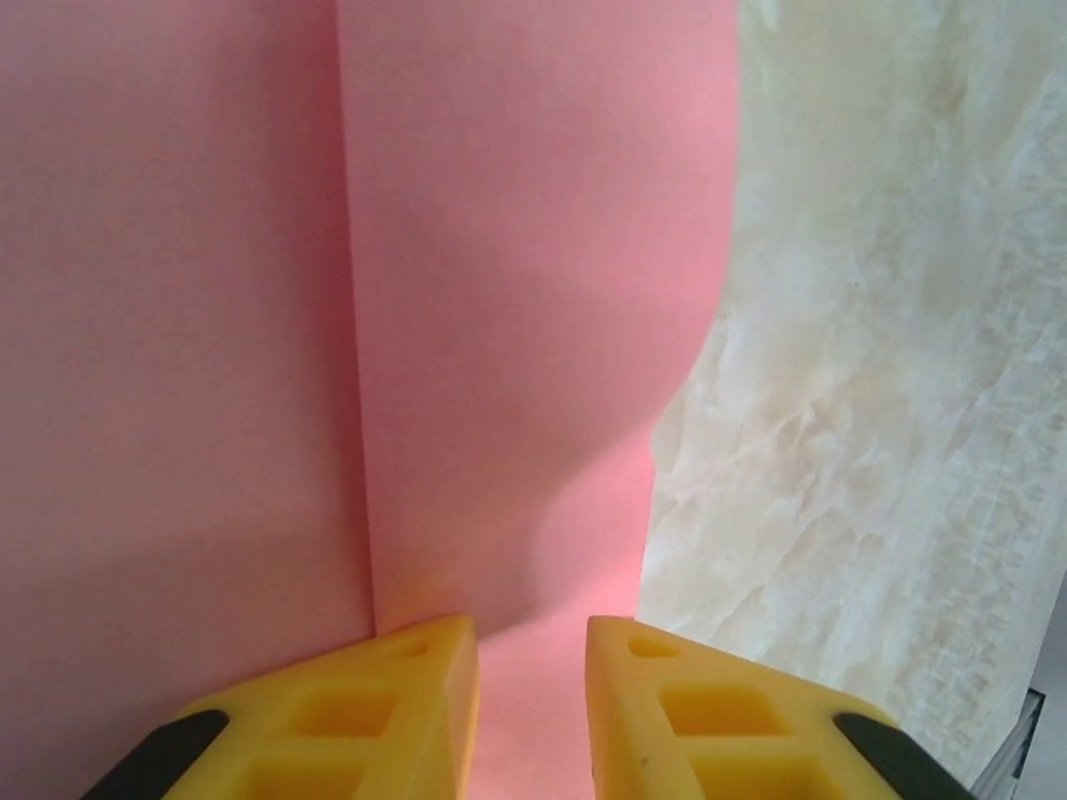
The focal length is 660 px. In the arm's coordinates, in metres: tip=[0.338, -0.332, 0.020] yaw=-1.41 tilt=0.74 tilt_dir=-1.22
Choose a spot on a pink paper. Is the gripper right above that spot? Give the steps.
Pink paper: pixel (542, 145)
Where the gripper would land: (510, 632)
Offset right in the picture ≈ 0.005 m
Offset up in the picture ≈ 0.067 m
Picture right, in the arm's axes = (cos(yaw), sin(yaw)) = (cos(-1.41), sin(-1.41)) = (0.160, -0.987)
Picture up, in the arm's axes = (-sin(yaw), cos(yaw)) = (0.987, 0.160)
Move = offset right × picture right + offset up × picture up = 0.005 × (0.160, -0.987) + 0.067 × (0.987, 0.160) = (0.067, 0.006) m
Target = tip + move = (0.338, -0.332) + (0.067, 0.006) = (0.405, -0.326) m
Length of the move = √(0.067² + 0.006²) = 0.067 m
Lined up (within 0.02 m)? 0.067 ≥ 0.02, so no
